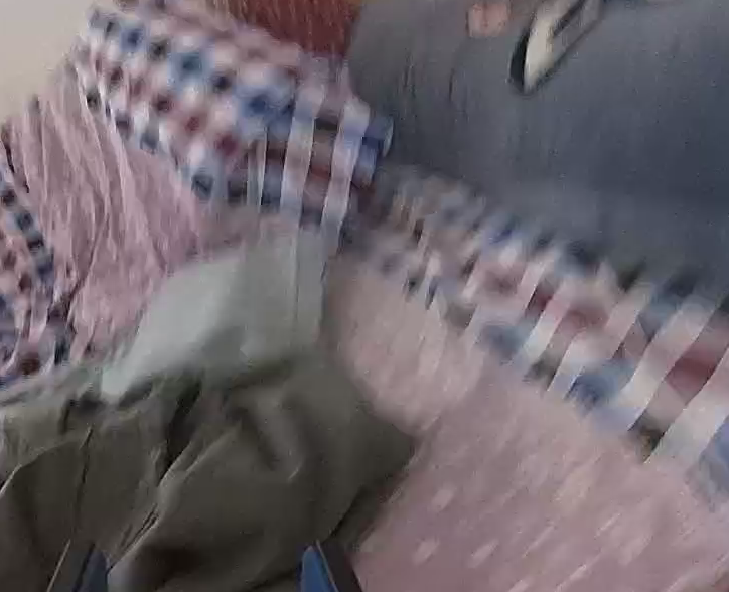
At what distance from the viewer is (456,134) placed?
0.60 m

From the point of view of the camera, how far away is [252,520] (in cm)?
25.8

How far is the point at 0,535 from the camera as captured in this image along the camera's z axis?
30.2cm

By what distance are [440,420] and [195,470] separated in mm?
148

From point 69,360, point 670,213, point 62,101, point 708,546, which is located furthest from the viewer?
point 62,101

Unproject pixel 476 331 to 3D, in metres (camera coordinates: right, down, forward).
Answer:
(0.076, 0.022, 0.412)

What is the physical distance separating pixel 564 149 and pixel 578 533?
26.7 centimetres

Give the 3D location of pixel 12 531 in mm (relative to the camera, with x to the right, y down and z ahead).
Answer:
(-206, 138, 305)

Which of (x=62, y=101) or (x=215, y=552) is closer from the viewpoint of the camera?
(x=215, y=552)

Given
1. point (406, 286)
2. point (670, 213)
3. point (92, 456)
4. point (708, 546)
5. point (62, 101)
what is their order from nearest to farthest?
point (708, 546) < point (670, 213) < point (92, 456) < point (406, 286) < point (62, 101)

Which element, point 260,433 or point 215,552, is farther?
point 260,433

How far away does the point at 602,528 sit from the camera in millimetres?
229

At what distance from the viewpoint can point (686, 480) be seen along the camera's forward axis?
0.23m

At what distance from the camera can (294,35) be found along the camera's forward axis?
79.8 centimetres

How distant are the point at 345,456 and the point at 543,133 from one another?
0.936 ft

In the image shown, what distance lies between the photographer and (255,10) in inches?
31.01

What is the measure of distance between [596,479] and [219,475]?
6.76 inches

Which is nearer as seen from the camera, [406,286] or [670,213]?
[670,213]

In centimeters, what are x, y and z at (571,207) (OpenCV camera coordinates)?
(14.4, -6.3, 40.8)

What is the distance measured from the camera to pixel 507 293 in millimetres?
432

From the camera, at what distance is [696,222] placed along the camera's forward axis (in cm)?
27.0

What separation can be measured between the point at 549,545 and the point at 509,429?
0.295 feet

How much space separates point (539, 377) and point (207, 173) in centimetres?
36.1
